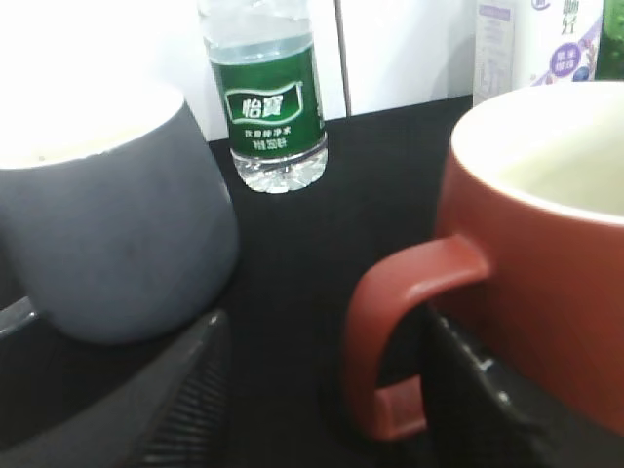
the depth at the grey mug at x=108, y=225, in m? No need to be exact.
I'd estimate 0.16m.

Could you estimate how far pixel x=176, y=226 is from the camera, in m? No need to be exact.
Pixel x=176, y=226 sits about 0.18m away.

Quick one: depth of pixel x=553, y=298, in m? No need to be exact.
It's roughly 0.10m from the lens.

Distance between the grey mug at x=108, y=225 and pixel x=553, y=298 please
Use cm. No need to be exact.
~13cm

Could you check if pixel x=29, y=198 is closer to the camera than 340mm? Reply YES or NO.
YES

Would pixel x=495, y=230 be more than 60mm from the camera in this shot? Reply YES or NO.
YES

